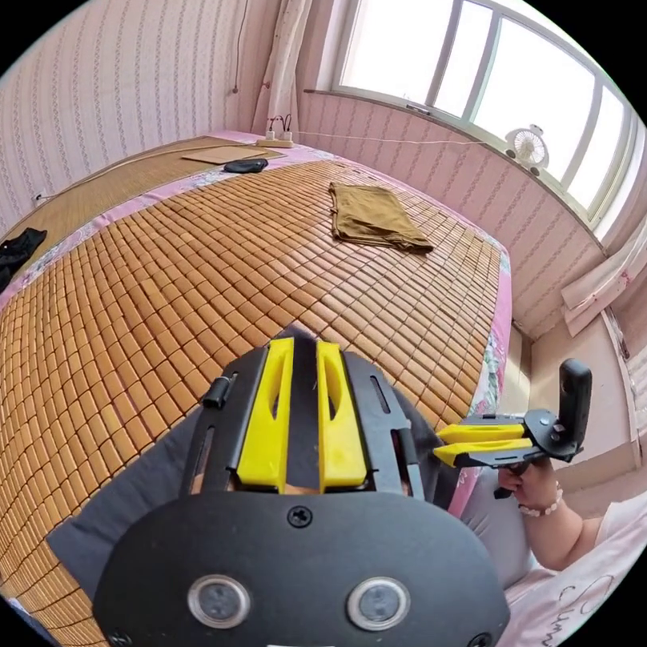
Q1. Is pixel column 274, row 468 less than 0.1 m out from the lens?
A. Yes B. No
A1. A. Yes

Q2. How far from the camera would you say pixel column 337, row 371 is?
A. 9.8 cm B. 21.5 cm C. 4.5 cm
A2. A. 9.8 cm

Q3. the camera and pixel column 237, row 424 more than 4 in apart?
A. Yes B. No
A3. B. No

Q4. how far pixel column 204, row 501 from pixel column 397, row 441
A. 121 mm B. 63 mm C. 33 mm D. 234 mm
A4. B. 63 mm

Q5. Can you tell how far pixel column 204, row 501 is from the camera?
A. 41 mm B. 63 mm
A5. A. 41 mm

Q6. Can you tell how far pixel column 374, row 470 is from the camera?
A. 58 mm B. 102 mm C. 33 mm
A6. A. 58 mm

